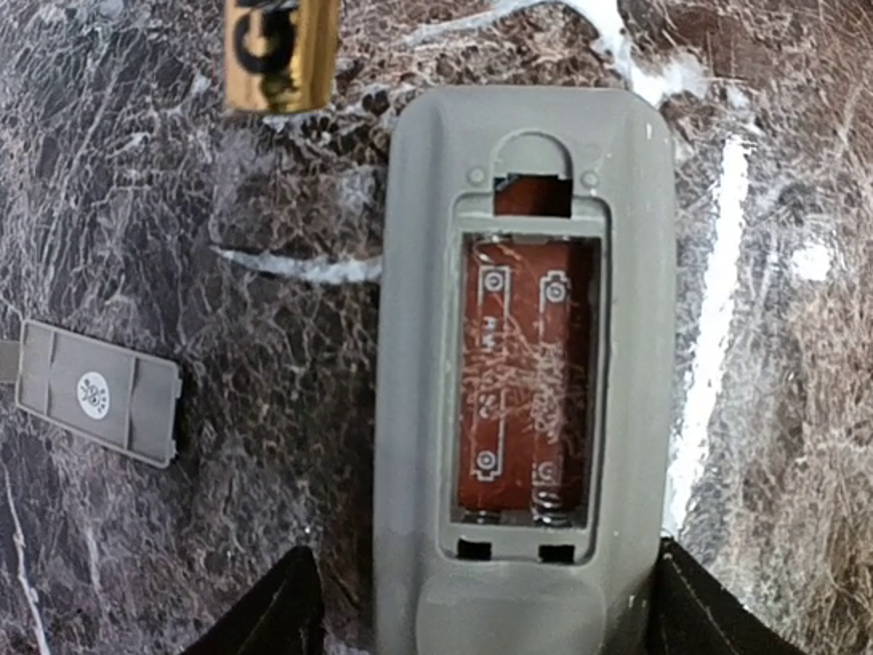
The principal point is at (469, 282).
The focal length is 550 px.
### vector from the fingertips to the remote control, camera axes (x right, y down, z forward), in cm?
(0.6, -6.9, -0.7)

